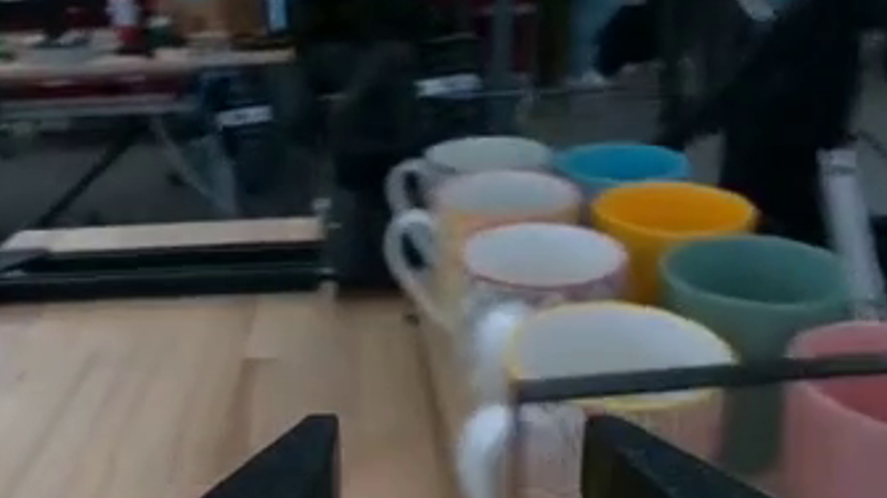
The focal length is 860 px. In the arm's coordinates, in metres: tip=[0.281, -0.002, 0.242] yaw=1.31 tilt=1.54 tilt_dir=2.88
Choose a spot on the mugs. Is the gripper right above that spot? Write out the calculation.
Mugs: pixel (607, 345)
Going straight down, the gripper lands: below the picture
Error right in the picture ≈ 0.075 m
Error up in the picture ≈ 0.232 m
Picture right, in the arm's axes = (cos(yaw), sin(yaw)) = (cos(1.31), sin(1.31)) = (0.258, 0.966)
Picture up, in the arm's axes = (-sin(yaw), cos(yaw)) = (-0.966, 0.258)
Move = error right × picture right + error up × picture up = 0.075 × (0.258, 0.966) + 0.232 × (-0.966, 0.258) = (-0.205, 0.132) m
New position = tip + move = (0.281, -0.002) + (-0.205, 0.132) = (0.076, 0.130) m
Distance to move = √((-0.205)² + 0.132²) = 0.244 m
Lined up (within 0.02 m)? 0.244 ≥ 0.02, so no
